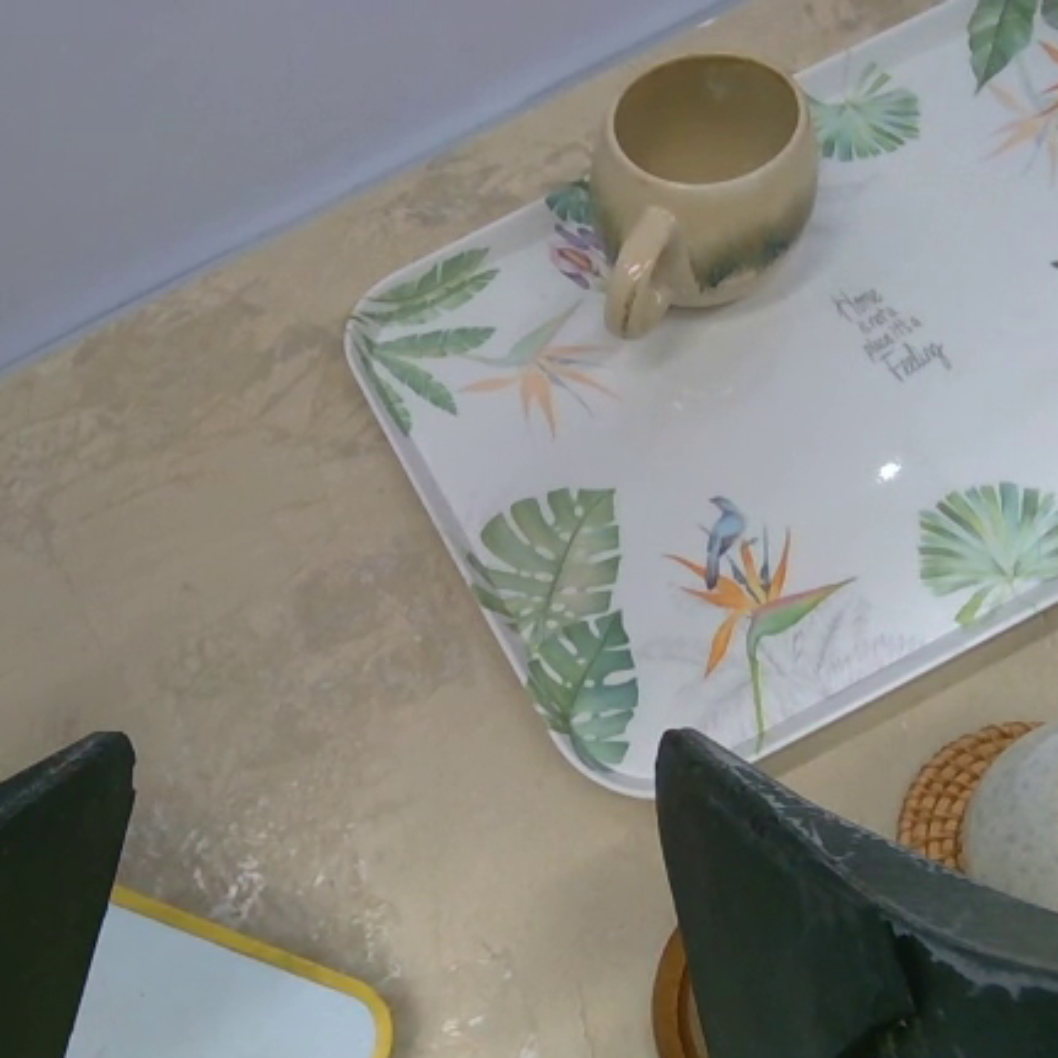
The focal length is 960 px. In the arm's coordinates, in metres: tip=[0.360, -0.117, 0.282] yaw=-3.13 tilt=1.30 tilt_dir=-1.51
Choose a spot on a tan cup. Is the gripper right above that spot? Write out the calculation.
Tan cup: pixel (708, 153)
Spot straight below the gripper: (543, 946)
Error right in the picture ~ 0.105 m
Error up in the picture ~ 0.348 m
Picture right, in the arm's axes = (cos(yaw), sin(yaw)) = (cos(-3.13), sin(-3.13)) = (-1.000, -0.012)
Picture up, in the arm's axes = (-sin(yaw), cos(yaw)) = (0.012, -1.000)
Move = error right * picture right + error up * picture up = 0.105 * (-1.000, -0.012) + 0.348 * (0.012, -1.000) = (-0.101, -0.349) m
Goal = tip + move = (0.360, -0.117) + (-0.101, -0.349) = (0.259, -0.466) m
Length of the move = sqrt((-0.101)**2 + (-0.349)**2) = 0.363 m
Lined up (within 0.02 m)? 0.363 >= 0.02, so no
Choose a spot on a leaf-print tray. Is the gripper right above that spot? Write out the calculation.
Leaf-print tray: pixel (722, 524)
Spot straight below the gripper: (543, 946)
Error right in the picture ~ 0.092 m
Error up in the picture ~ 0.175 m
Picture right, in the arm's axes = (cos(yaw), sin(yaw)) = (cos(-3.13), sin(-3.13)) = (-1.000, -0.012)
Picture up, in the arm's axes = (-sin(yaw), cos(yaw)) = (0.012, -1.000)
Move = error right * picture right + error up * picture up = 0.092 * (-1.000, -0.012) + 0.175 * (0.012, -1.000) = (-0.090, -0.176) m
Goal = tip + move = (0.360, -0.117) + (-0.090, -0.176) = (0.270, -0.293) m
Length of the move = sqrt((-0.090)**2 + (-0.176)**2) = 0.198 m
Lined up (within 0.02 m)? 0.198 >= 0.02, so no
